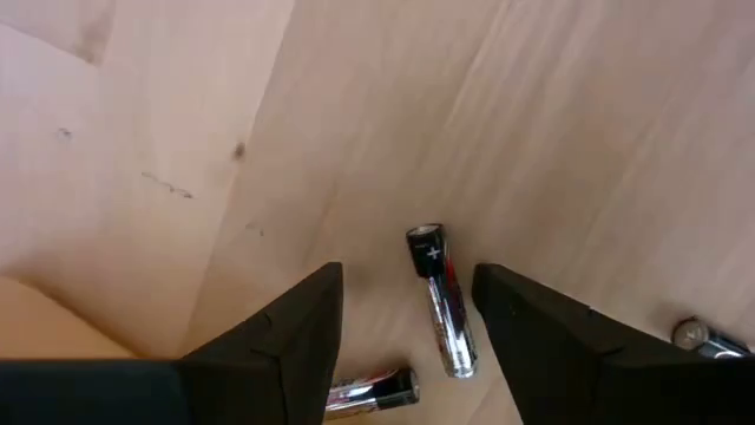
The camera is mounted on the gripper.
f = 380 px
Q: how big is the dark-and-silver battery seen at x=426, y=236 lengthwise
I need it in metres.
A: 0.04
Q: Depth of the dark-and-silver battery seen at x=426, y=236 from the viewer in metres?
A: 0.10
